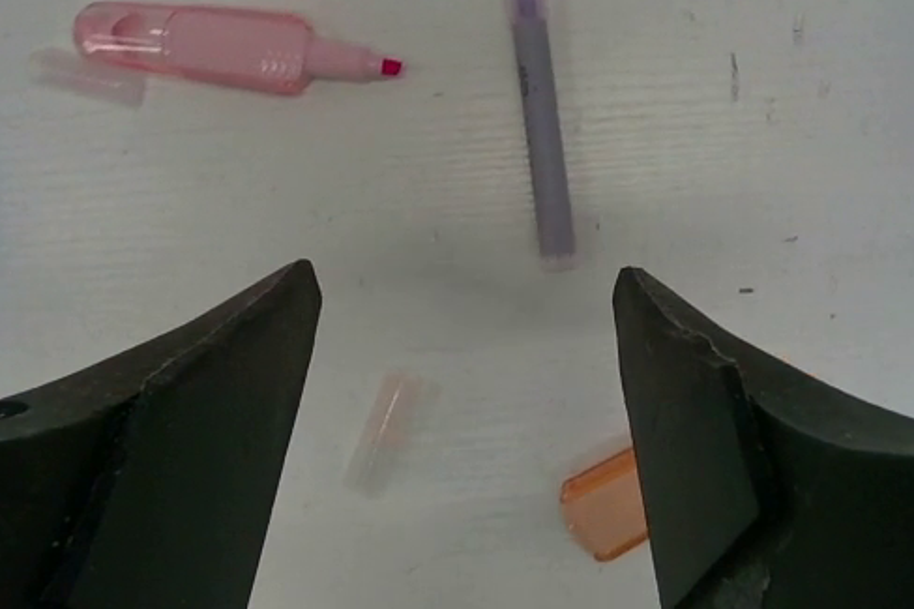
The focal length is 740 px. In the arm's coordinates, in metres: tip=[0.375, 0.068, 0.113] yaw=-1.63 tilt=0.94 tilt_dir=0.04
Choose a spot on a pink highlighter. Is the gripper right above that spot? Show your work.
Pink highlighter: pixel (263, 51)
Going straight down, the gripper lands at: (515, 267)
Gap right in the image: about -0.083 m
Gap up in the image: about 0.070 m
Image right, in the arm's axes = (cos(yaw), sin(yaw)) = (cos(-1.63), sin(-1.63)) = (-0.059, -0.998)
Image up, in the arm's axes = (-sin(yaw), cos(yaw)) = (0.998, -0.059)
Move = gap right * image right + gap up * image up = -0.083 * (-0.059, -0.998) + 0.070 * (0.998, -0.059) = (0.075, 0.079) m
Target = tip + move = (0.375, 0.068) + (0.075, 0.079) = (0.450, 0.147) m
Distance to move = sqrt(0.075^2 + 0.079^2) = 0.109 m
Lined up (within 0.02 m)? 0.109 >= 0.02, so no
